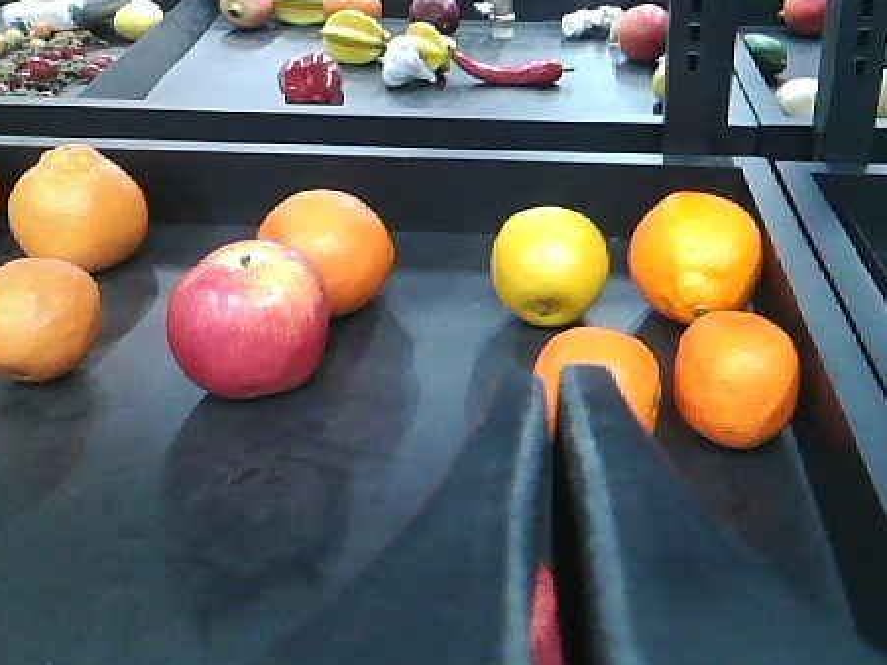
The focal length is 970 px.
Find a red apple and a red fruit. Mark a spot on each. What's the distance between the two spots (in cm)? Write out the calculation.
Red apple: at (248, 311), depth ≈ 56.5 cm
Red fruit: at (642, 26), depth ≈ 133.4 cm
Offset across the image ≈ 42.2 cm
Depth offset = 133.4 − 56.5 = 76.9 cm
Total distance = √(offset across the image² + depth offset²) = √(42.2² + 76.9²) = 87.7 cm
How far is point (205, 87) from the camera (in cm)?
123.0
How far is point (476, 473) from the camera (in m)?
0.092
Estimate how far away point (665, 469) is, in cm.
9.9
